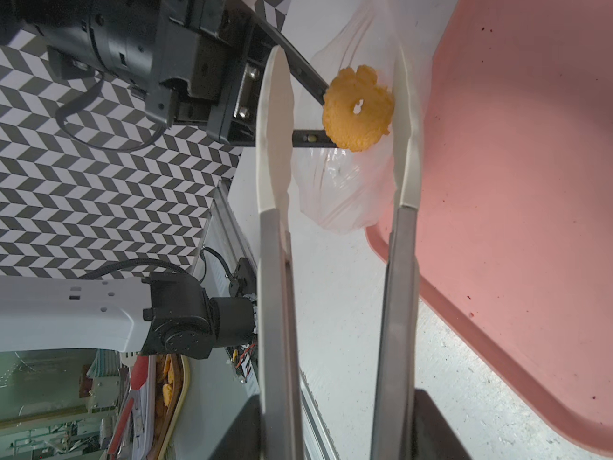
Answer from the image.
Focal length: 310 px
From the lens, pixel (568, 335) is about 162 mm away.
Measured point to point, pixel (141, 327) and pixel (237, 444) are 329 mm apart.
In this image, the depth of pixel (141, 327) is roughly 344 mm.
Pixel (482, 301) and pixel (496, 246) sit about 34 mm from each other.
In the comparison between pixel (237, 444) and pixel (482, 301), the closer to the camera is pixel (237, 444).
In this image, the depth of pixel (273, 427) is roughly 68 mm.
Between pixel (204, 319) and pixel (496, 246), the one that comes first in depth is pixel (496, 246).
